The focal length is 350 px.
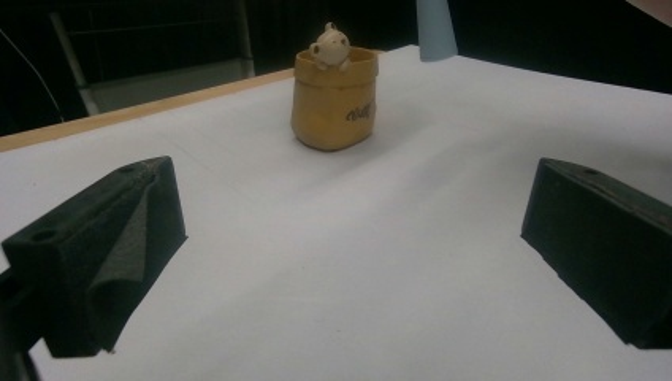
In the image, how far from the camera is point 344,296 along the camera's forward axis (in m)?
0.25

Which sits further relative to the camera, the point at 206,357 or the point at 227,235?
the point at 227,235

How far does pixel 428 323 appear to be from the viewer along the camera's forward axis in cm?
23.7

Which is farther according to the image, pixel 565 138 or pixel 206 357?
pixel 565 138

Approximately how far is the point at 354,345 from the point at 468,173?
258mm

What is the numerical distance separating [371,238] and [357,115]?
0.20m

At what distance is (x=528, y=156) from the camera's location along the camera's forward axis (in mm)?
439

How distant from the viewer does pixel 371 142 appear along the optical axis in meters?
0.47

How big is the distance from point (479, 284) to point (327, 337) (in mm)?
123

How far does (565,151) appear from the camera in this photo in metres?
0.45

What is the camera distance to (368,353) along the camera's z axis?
0.22 metres

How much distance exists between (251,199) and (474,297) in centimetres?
22.7

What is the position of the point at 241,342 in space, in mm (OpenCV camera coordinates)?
(-62, 99, 225)

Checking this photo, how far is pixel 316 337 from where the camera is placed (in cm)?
22.8

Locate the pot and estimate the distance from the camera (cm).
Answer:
[333, 99], 42.5 cm

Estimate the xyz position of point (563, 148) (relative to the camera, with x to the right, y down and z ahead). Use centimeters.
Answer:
(30.5, -5.7, 45.9)

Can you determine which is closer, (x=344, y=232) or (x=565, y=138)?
(x=344, y=232)

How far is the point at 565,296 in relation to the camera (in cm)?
25.6
